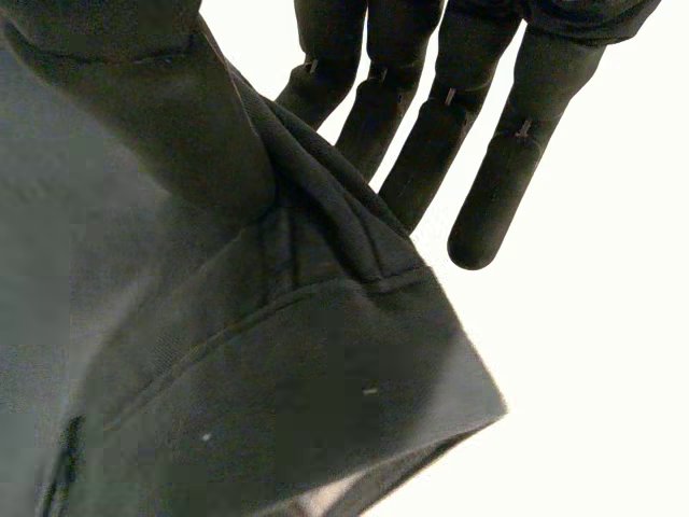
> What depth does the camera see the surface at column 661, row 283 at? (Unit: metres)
about 0.549m
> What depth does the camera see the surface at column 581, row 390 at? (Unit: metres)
about 0.566m
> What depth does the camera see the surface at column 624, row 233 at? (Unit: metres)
about 0.564m
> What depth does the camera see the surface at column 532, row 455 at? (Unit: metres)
about 0.577m
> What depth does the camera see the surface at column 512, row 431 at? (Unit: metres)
about 0.586m
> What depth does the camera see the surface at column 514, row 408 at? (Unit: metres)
about 0.588m
